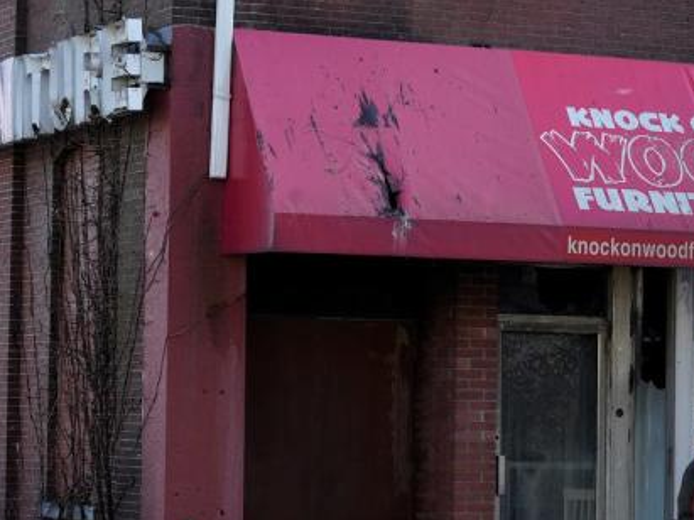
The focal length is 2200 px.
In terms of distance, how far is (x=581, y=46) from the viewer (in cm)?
1633

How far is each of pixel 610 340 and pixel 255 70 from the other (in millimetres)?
3811

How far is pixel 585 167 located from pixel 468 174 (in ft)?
3.08

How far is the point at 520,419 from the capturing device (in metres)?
16.8

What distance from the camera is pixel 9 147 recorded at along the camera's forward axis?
18.3 metres

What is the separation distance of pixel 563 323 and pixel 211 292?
2974mm

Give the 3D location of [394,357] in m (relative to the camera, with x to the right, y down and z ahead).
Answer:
(0.36, 0.74, 16.68)

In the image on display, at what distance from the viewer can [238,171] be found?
15.0m

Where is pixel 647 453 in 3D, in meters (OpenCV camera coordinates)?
(2.33, 1.50, 16.96)

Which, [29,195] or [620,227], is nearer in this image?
[620,227]

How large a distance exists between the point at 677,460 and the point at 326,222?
12.7 ft

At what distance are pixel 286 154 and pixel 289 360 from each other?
240 cm

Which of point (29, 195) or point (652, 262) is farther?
point (29, 195)

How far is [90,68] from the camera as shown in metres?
16.0

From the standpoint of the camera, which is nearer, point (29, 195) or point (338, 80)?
point (338, 80)

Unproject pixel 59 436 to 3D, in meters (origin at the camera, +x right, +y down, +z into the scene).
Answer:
(-2.23, 1.37, 17.24)

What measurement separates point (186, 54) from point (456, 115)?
1931mm

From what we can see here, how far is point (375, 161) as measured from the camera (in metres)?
14.7

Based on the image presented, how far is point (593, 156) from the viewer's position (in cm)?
1542

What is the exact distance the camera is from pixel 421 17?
15.9m

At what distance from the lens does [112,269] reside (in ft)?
53.4
